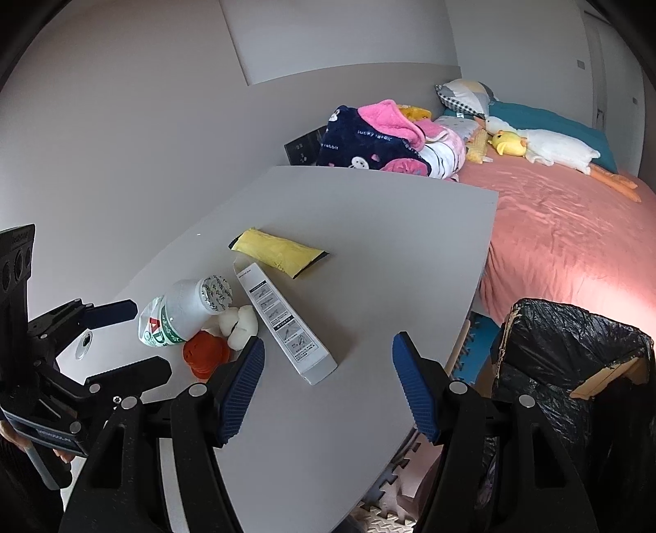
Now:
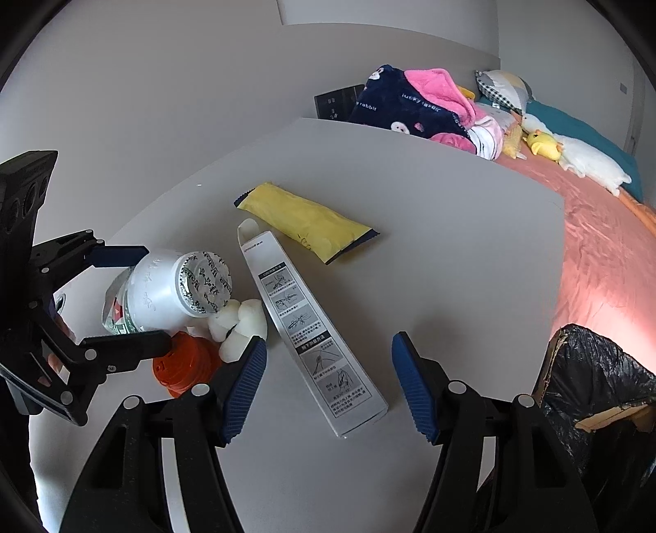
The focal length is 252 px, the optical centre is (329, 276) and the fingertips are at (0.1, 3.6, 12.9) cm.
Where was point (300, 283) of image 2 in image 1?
[276, 291]
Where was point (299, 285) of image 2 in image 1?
[275, 293]
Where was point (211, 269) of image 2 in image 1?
[219, 285]
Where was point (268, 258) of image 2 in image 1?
[255, 278]
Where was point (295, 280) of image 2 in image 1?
[272, 290]
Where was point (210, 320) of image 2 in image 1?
[220, 321]
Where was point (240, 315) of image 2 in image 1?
[239, 315]
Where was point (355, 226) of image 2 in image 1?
[311, 251]
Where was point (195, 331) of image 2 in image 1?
[211, 331]
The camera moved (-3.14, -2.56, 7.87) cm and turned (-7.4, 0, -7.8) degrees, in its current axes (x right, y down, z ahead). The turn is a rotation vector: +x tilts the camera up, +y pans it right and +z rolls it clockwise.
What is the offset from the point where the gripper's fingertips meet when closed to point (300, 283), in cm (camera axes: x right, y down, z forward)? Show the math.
Same point in image 1: (276, 291)
Lens distortion: small
With the camera's turn undone = (276, 291) rotated by (7.4, 0, 7.8) degrees = (277, 251)
Parallax in y = 251 - 283 = -32 px
Pixels from centre = 251 - 276 = -25 px
Depth = (focal length * move down - pixels from centre * move ahead) / parallax = (252 * (-2.56) - (-25) * 7.87) / (-32) = (-645.12 - (-196.75)) / (-32) = -448.37 / (-32) = 14.0 cm
Right of the camera = (x - centre x) * depth / focal length = (300 - 329) * 14.0 / 252 = -1.6 cm
Down from the camera = (y - centre y) * depth / focal length = (283 - 276) * 14.0 / 252 = 0.4 cm
Offset = (right, down, depth) - fingertips = (-1.6, 0.4, 14.0) - (0.1, 3.6, 12.9) = (-1.7, -3.2, 1.1) cm
Would closing now pinch that exact spot? no
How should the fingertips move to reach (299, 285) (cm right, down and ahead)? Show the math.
Same point in image 1: (275, 293)
Lens distortion: small
With the camera's turn undone = (275, 293) rotated by (7.4, 0, 7.8) degrees = (275, 253)
Parallax in y = 253 - 285 = -32 px
Pixels from centre = 253 - 276 = -23 px
Depth = (focal length * move down - pixels from centre * move ahead) / parallax = (252 * (-2.56) - (-23) * 7.87) / (-32) = (-645.12 - (-181.01)) / (-32) = -464.11 / (-32) = 14.5 cm
Right of the camera = (x - centre x) * depth / focal length = (299 - 329) * 14.5 / 252 = -1.7 cm
Down from the camera = (y - centre y) * depth / focal length = (285 - 276) * 14.5 / 252 = 0.5 cm
Offset = (right, down, depth) - fingertips = (-1.7, 0.5, 14.5) - (0.1, 3.6, 12.9) = (-1.8, -3.1, 1.6) cm
Would closing now pinch that exact spot? no
